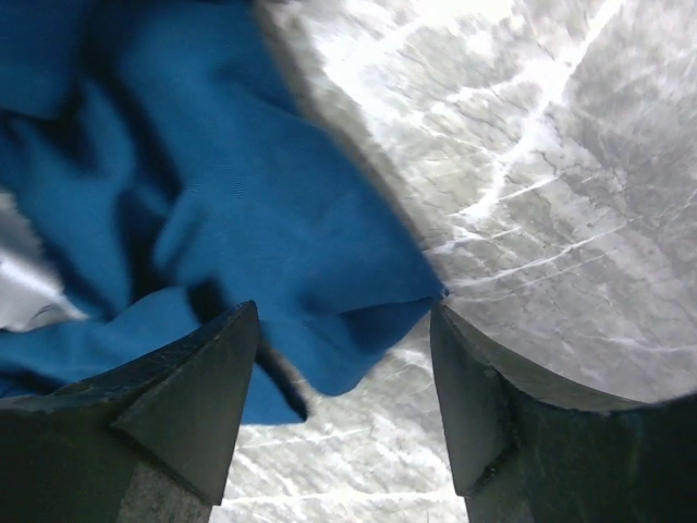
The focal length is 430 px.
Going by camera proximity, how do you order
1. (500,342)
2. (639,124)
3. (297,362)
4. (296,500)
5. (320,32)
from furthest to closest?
(296,500) > (297,362) > (500,342) > (320,32) > (639,124)

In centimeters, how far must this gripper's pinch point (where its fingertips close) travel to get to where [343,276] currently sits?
1.3

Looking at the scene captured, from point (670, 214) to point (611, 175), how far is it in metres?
0.02

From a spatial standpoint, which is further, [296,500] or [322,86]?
[296,500]

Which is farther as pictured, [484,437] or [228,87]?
[228,87]

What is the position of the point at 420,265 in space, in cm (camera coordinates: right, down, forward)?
(2.2, 0.2, 14.8)

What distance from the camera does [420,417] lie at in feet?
0.62

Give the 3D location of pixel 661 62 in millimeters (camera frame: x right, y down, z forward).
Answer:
(79, -51, 109)

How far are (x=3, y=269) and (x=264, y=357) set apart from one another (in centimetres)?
11.4

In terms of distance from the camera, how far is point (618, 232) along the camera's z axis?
0.13 meters

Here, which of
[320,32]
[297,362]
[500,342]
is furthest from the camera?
[297,362]

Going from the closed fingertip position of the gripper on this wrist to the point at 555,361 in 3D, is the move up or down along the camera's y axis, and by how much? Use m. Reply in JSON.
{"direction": "down", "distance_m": 0.018}

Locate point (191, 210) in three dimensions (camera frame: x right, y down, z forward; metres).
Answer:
(-0.063, -0.018, 0.162)

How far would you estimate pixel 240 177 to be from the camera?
14.5cm

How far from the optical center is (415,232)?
15.4 centimetres

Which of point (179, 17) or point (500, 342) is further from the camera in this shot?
point (500, 342)

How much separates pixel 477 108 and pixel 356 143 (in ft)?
0.14

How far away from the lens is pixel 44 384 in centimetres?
22.1

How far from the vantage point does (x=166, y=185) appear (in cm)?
16.2

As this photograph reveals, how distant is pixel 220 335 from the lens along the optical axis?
11.2cm

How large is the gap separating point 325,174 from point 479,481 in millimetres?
95

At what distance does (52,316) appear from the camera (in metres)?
0.19

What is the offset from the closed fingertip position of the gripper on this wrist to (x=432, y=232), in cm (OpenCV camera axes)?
(3.2, -2.8, 0.2)

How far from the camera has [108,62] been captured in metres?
0.14

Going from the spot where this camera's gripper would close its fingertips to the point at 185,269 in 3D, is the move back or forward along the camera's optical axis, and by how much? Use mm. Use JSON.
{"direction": "forward", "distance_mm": 28}

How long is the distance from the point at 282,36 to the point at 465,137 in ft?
0.23

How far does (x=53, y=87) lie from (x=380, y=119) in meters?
0.11
